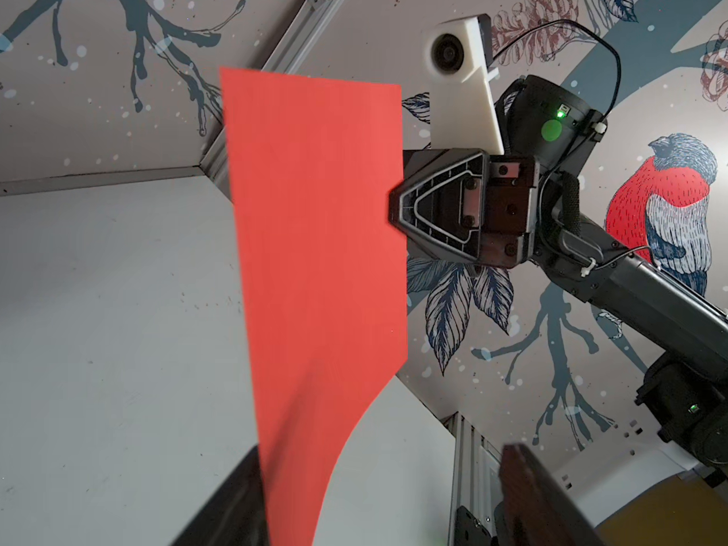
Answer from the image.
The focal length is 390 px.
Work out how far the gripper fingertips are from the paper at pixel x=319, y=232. About 61 mm.
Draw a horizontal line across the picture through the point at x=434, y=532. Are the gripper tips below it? No.
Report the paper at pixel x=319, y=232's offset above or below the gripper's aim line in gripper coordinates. Up 38 mm.
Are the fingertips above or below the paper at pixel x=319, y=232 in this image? Below.
